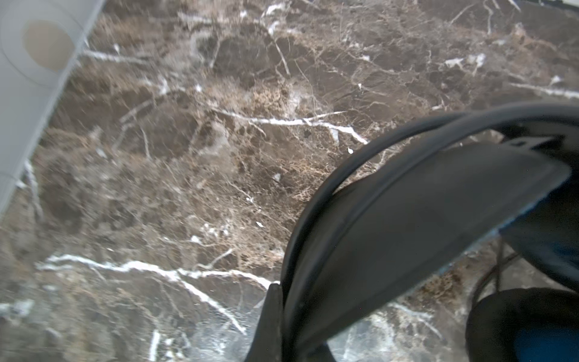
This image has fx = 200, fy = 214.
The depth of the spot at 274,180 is 218 mm.
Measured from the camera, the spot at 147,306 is 205 mm away.
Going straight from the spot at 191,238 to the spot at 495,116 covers 237 mm.
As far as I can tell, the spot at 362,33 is 238 mm from the camera.
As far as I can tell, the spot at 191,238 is 213 mm from the camera.
